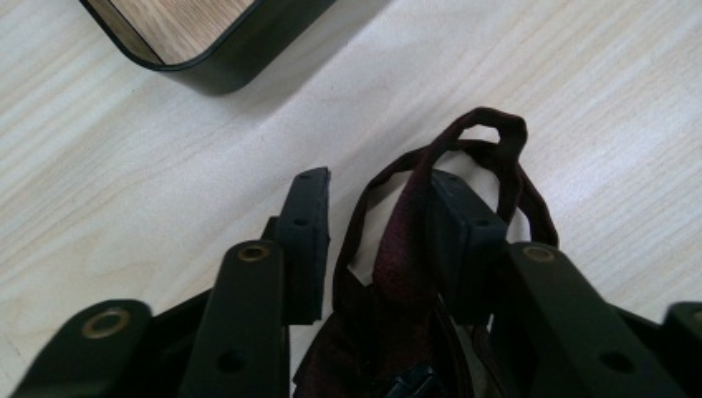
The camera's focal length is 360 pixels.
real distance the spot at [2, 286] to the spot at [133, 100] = 8.7 centimetres
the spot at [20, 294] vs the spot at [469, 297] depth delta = 5.5 centimetres
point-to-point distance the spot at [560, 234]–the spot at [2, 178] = 20.3 centimetres
